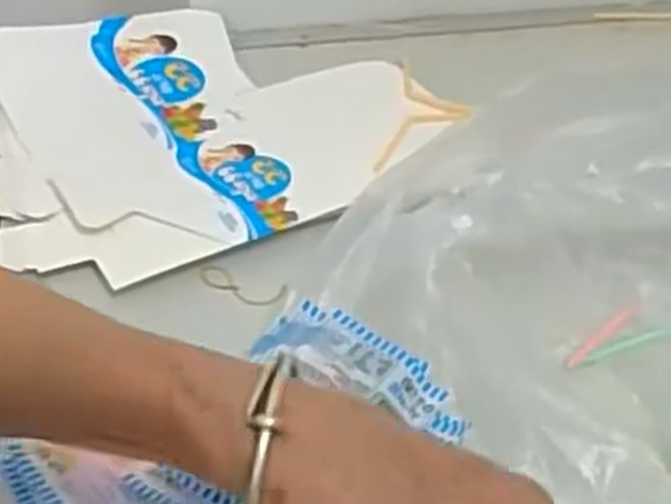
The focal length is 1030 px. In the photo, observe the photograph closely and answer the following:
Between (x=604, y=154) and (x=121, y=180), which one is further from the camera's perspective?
(x=121, y=180)

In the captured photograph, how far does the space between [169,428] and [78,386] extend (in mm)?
32

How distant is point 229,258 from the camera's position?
55.8 centimetres

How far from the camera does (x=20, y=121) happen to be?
0.650 m

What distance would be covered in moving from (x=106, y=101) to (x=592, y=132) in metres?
0.323

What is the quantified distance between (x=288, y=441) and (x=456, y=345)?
0.248m

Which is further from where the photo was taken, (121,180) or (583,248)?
(121,180)

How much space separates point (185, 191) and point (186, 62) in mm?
141

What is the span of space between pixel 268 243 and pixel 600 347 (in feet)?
0.599

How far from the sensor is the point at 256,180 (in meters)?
0.609

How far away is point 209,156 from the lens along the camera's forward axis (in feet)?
2.058

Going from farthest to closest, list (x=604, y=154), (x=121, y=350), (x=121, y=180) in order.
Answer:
1. (x=121, y=180)
2. (x=604, y=154)
3. (x=121, y=350)

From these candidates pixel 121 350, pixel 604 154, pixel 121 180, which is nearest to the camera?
pixel 121 350

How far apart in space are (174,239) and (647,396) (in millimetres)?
258

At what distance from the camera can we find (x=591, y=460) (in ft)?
1.517

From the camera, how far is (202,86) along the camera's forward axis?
686 millimetres

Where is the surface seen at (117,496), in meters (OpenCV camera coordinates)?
(-0.091, 0.101, 0.427)

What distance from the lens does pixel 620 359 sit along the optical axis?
0.514m

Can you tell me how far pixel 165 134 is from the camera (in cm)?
64.6

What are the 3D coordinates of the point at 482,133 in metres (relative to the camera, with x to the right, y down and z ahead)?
(0.074, -0.060, 0.522)

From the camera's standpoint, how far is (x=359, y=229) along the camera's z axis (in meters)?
0.532

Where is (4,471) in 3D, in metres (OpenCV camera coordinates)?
(-0.144, 0.095, 0.447)
